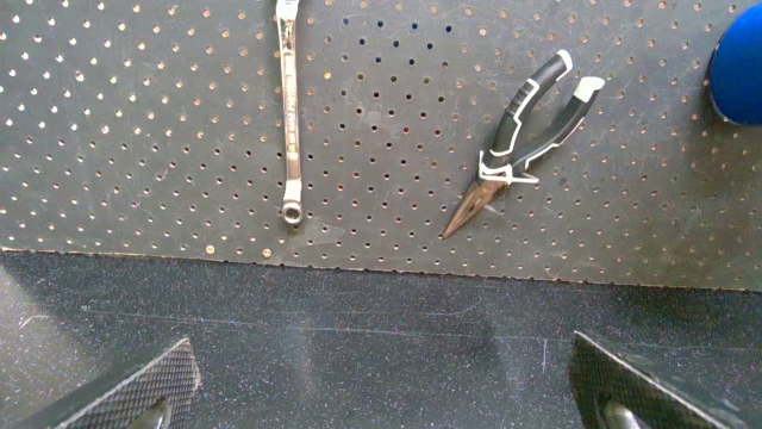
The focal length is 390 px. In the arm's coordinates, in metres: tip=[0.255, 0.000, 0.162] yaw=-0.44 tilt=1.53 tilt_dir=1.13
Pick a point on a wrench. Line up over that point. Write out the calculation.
Wrench: pixel (288, 113)
Where the gripper would land: below the picture
Gap right in the picture ≈ -0.080 m
Gap up in the picture ≈ 0.231 m
Picture right, in the arm's axes = (cos(yaw), sin(yaw)) = (cos(-0.44), sin(-0.44)) = (0.905, -0.426)
Picture up, in the arm's axes = (-sin(yaw), cos(yaw)) = (0.426, 0.905)
Move = gap right * picture right + gap up * picture up = -0.080 * (0.905, -0.426) + 0.231 * (0.426, 0.905) = (0.026, 0.243) m
Goal = tip + move = (0.255, 0.000) + (0.026, 0.243) = (0.281, 0.243) m
Length of the move = sqrt(0.026^2 + 0.243^2) = 0.244 m
Lined up to begin with (within 0.02 m)? 0.244 >= 0.02, so no
